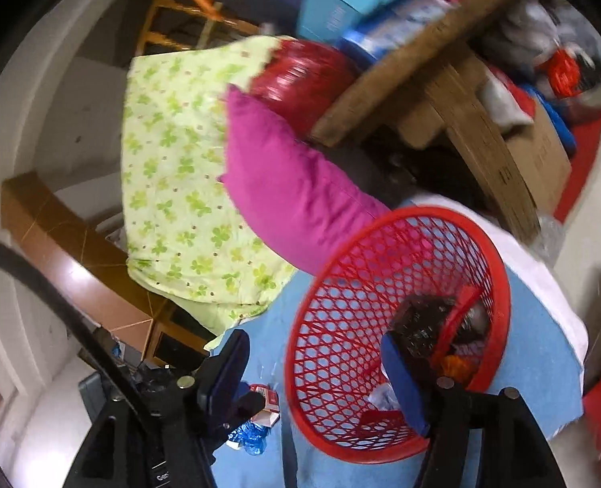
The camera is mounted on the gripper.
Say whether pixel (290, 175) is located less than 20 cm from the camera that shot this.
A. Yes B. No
B. No
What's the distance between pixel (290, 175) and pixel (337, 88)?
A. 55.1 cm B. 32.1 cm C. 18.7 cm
C. 18.7 cm
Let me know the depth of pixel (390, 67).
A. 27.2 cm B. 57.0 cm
A. 27.2 cm
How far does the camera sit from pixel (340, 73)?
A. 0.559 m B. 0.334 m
B. 0.334 m
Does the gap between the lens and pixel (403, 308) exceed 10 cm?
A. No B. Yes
B. Yes
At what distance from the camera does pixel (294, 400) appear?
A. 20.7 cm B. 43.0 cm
A. 20.7 cm
